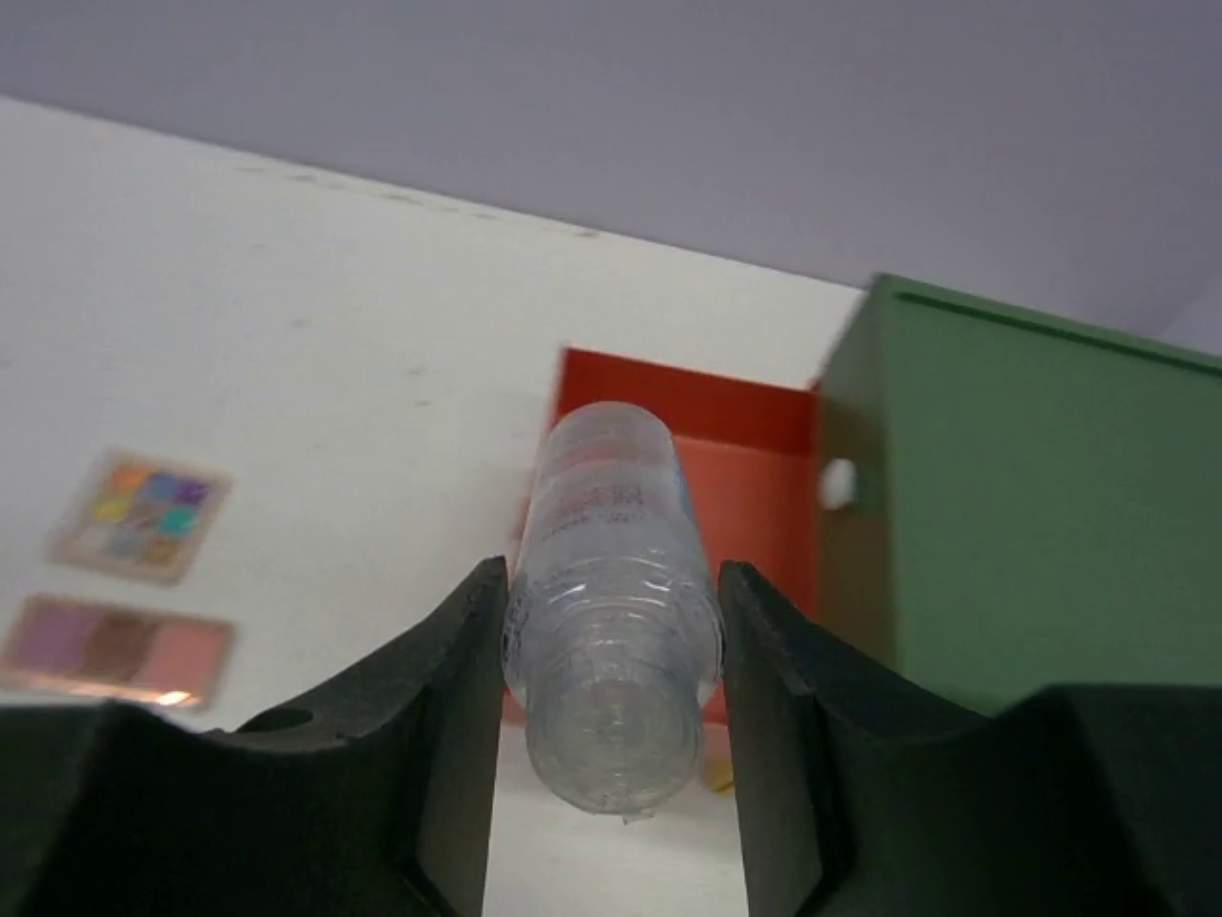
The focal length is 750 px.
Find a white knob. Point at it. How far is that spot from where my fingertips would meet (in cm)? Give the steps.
Where the fingertips would meet: pixel (610, 582), depth: about 14.9 cm
White knob: pixel (837, 482), depth: about 30.5 cm
Forward = object depth - fingertip depth = 30.5 - 14.9 = 15.6 cm
Right of the fingertips: about 9.0 cm
Down from the fingertips: about -1.6 cm
Straight-line distance = sqrt(forward^2 + right^2 + down^2) = sqrt(15.6^2 + 9.0^2 + (-1.6)^2) = 18.1 cm
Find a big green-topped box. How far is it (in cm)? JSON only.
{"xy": [1024, 543], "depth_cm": 26.6}
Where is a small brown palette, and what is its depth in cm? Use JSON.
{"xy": [146, 514], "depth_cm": 43.3}
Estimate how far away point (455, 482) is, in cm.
48.1
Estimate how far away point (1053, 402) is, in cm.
30.6
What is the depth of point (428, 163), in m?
0.596
